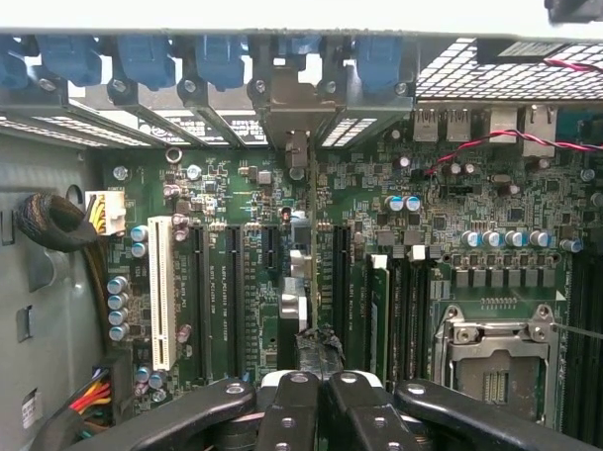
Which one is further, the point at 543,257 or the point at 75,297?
the point at 543,257

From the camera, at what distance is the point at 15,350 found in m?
0.16

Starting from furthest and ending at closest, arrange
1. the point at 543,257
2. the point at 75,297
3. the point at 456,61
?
the point at 543,257 > the point at 75,297 > the point at 456,61

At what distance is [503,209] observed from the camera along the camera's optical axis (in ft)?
0.75

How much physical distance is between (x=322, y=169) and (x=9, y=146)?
147 millimetres

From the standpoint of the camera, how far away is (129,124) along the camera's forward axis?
15.5cm

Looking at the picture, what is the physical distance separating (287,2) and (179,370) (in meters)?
0.21

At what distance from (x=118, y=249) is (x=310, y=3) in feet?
0.63

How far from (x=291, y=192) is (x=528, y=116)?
0.420 feet

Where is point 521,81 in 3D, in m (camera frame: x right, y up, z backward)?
(0.089, 0.058, -0.157)

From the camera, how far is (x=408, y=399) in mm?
98

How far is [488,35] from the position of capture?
7.4 cm

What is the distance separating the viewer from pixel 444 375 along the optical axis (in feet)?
0.73

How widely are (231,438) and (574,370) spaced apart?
0.779ft

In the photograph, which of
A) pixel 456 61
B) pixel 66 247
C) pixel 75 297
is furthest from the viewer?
pixel 75 297

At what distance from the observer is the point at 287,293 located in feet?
0.55

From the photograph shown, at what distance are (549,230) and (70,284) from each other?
0.27 metres

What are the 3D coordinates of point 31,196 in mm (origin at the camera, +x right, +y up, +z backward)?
(-116, 13, -164)

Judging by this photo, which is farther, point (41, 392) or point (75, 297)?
point (75, 297)

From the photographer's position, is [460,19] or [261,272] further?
[261,272]

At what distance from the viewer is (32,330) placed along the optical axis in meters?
0.17

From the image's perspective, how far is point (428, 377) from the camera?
0.23m

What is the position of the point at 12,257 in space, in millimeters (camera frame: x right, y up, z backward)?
(-120, -13, -158)
